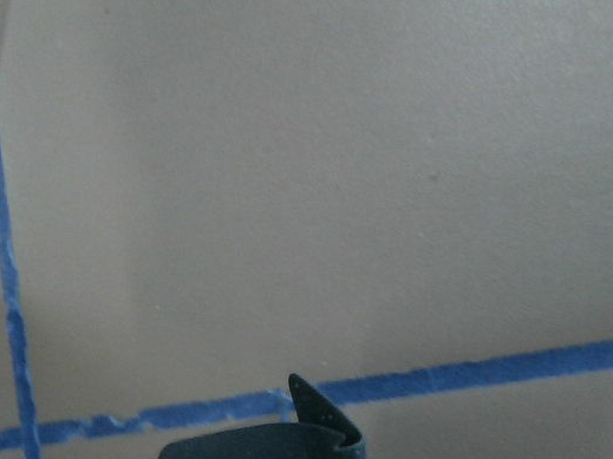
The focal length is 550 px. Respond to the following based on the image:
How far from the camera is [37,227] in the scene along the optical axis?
0.857ft

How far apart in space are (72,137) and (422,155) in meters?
0.16

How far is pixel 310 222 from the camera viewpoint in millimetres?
225

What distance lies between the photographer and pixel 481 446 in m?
0.20

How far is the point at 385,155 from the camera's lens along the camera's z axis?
21.9 cm

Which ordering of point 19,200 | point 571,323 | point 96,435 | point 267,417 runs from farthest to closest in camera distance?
point 19,200 → point 96,435 → point 267,417 → point 571,323

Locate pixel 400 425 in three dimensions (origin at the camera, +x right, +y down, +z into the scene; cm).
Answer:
(3.6, 7.6, 20.8)

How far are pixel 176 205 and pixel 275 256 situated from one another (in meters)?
0.05

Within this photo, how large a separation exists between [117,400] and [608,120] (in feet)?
0.76

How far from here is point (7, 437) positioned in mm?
255

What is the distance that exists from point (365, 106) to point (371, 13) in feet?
0.13

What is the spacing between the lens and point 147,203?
246 millimetres

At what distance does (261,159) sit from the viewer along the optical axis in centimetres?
23.3

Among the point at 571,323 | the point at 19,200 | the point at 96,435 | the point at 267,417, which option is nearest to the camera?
the point at 571,323

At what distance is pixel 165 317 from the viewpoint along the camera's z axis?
0.783ft

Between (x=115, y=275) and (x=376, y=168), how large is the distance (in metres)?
0.13

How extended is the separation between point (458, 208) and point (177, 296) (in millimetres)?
124

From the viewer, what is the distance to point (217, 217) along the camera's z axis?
0.24 m

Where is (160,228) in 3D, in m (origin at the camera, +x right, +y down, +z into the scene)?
(-0.065, 0.000, 0.244)

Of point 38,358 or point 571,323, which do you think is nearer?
point 571,323

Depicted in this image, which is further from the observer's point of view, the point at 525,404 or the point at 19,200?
the point at 19,200

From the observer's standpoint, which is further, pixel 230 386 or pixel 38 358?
pixel 38 358

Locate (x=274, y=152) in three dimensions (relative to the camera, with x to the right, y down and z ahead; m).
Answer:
(-0.013, -0.032, 0.232)
